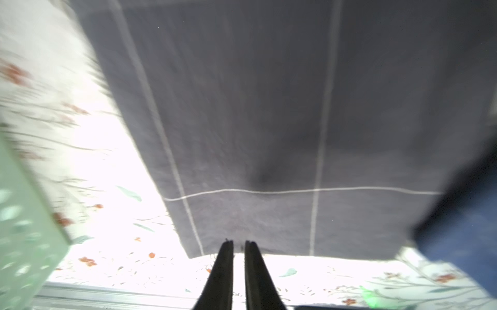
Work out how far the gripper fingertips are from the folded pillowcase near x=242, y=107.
7.3 centimeters
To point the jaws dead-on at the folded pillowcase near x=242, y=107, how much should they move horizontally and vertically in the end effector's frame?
0.1 centimeters to the left, 6.7 centimeters up
